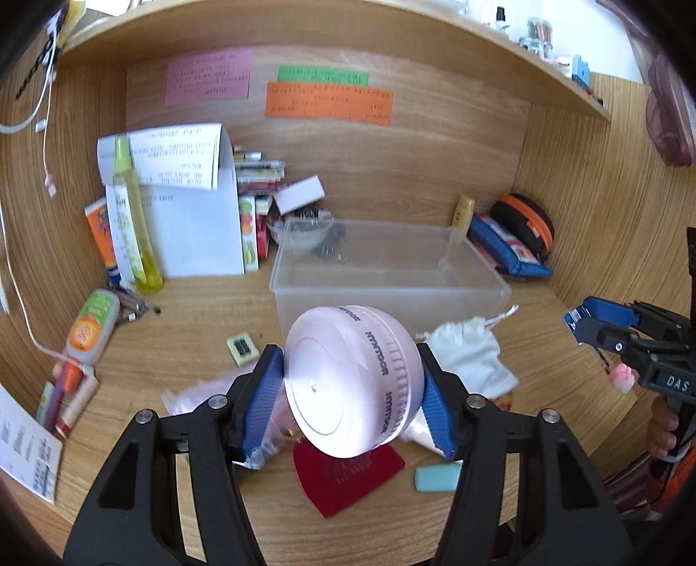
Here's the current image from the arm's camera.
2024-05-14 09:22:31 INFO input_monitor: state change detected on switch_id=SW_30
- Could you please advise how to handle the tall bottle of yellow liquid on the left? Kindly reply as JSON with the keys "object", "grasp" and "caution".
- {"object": "tall bottle of yellow liquid", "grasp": "close the jaws gently around the middle of the body and lift straight up", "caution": "keep it upright and avoid knocking the papers behind it"}
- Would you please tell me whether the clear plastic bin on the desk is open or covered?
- The clear plastic bin is open at the top.
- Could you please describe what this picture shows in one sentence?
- A black gripper with blue pads holds a pale pink round container above a cluttered wooden desk with a clear plastic bin, bottles, papers and small pouches, while a hand holds a similar device at the right.
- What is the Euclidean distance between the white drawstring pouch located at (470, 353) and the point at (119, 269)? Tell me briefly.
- About 46.8 cm apart.
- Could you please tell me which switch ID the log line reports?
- The log line reports the switch ID SW_30.
